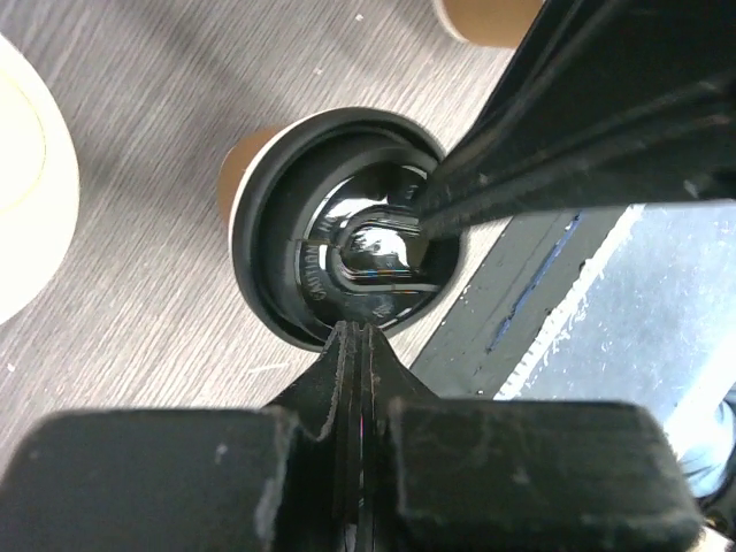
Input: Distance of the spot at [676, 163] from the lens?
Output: 78mm
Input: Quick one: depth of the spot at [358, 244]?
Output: 147mm
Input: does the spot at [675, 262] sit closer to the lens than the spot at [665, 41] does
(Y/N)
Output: N
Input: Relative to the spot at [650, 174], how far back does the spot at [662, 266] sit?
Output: 367mm
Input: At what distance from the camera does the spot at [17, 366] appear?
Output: 209mm
